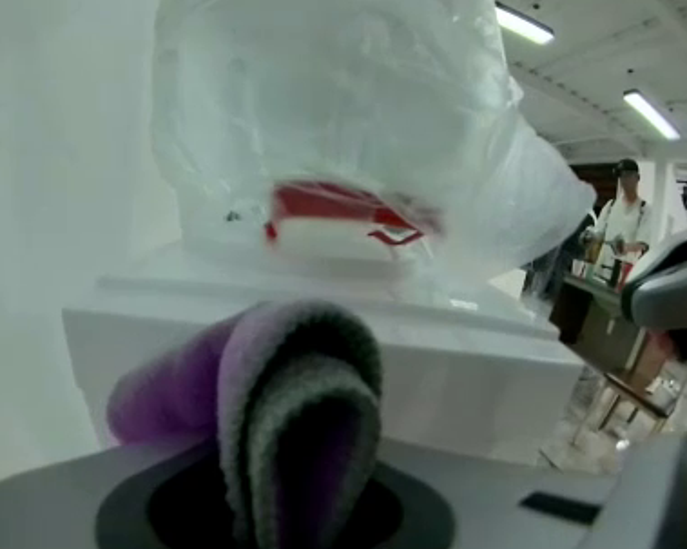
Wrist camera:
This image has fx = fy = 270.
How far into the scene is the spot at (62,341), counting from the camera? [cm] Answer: 27.7 cm
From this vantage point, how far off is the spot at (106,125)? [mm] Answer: 335 mm
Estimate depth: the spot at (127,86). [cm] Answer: 36.9 cm
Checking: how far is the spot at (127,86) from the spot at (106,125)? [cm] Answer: 11.4 cm
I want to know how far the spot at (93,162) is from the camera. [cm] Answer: 32.0 cm
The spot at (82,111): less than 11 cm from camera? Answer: no
